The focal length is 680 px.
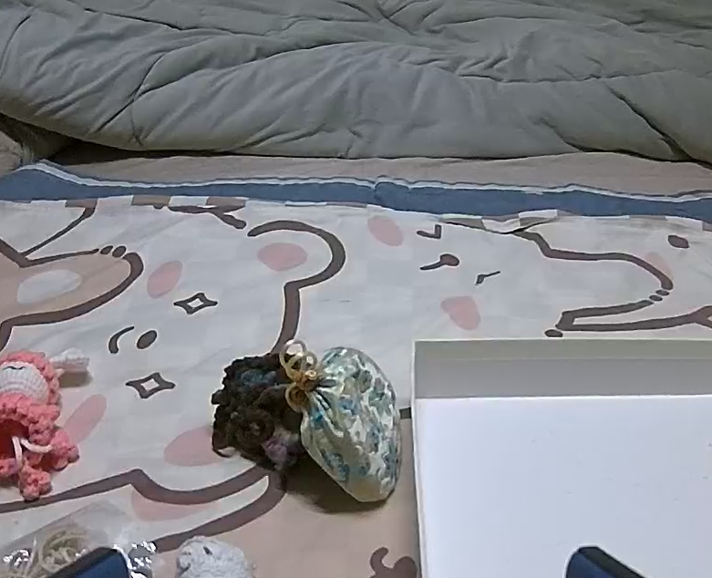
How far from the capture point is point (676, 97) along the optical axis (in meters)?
0.831

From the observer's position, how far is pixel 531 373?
0.463 meters

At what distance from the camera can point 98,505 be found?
384mm

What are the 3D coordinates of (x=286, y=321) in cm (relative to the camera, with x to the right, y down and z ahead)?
(-5.6, 2.6, 54.4)

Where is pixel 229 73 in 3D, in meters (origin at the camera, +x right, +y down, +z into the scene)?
(-0.162, -0.282, 0.840)

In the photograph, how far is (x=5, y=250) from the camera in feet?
2.091

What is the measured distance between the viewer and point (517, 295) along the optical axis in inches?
22.73

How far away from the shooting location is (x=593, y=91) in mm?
837

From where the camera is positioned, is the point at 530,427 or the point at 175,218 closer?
the point at 530,427

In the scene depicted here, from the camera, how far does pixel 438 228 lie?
66.3cm

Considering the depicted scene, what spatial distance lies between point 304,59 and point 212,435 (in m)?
0.580

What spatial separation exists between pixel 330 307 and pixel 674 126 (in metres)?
0.584

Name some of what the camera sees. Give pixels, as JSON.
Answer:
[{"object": "gold band", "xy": [299, 366]}]

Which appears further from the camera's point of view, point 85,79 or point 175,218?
point 85,79

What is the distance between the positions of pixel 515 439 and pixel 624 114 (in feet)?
1.908

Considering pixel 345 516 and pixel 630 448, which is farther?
pixel 630 448

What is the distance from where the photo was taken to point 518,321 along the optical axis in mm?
550

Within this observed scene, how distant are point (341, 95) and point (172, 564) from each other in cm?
63.4
